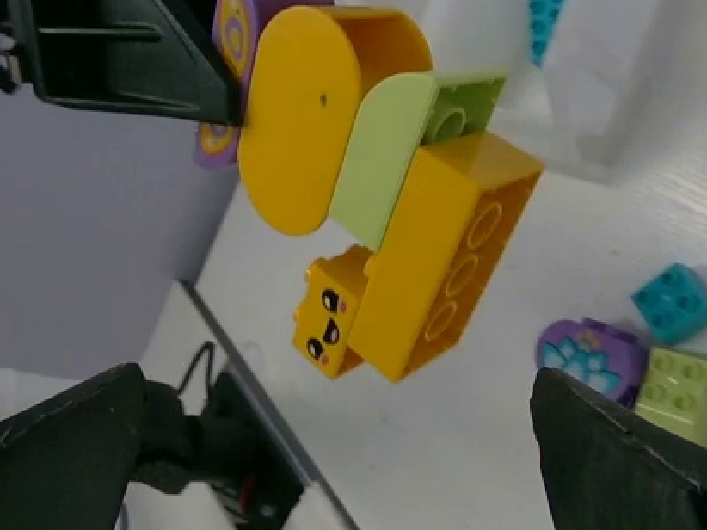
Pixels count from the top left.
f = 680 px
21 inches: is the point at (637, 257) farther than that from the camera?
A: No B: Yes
A
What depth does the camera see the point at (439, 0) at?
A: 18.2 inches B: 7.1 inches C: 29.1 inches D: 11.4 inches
A
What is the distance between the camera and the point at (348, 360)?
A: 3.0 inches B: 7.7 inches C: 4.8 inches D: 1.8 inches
B
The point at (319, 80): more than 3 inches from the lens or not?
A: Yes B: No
A
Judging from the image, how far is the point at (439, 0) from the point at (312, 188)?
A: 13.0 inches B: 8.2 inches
A
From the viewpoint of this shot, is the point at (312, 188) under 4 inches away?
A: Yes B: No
B
